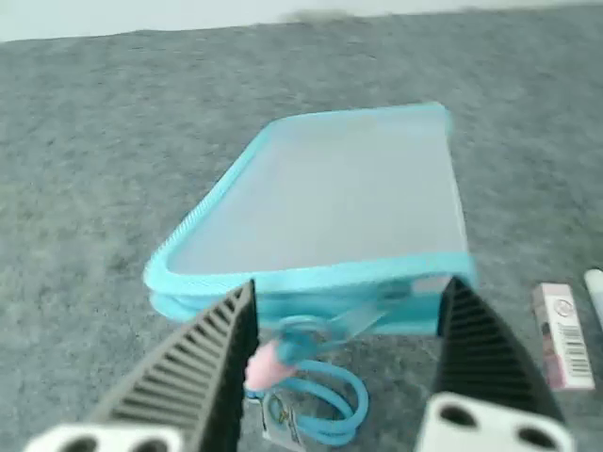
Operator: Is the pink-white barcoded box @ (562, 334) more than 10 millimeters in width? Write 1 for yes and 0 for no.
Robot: 1
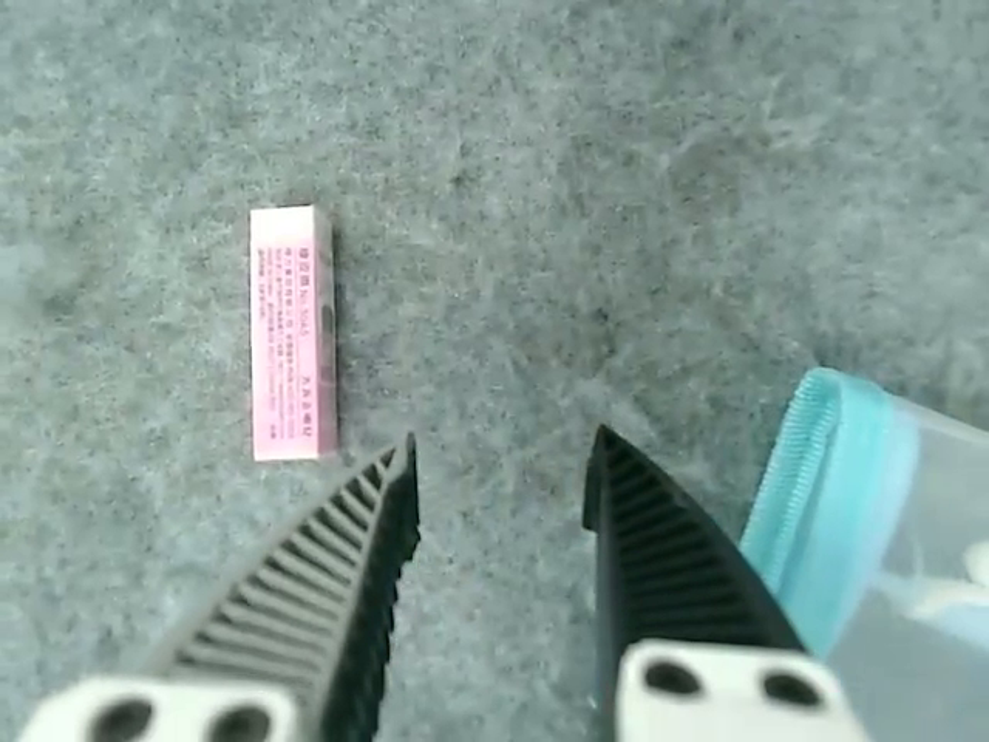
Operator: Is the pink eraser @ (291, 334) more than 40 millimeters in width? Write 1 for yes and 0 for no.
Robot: 0
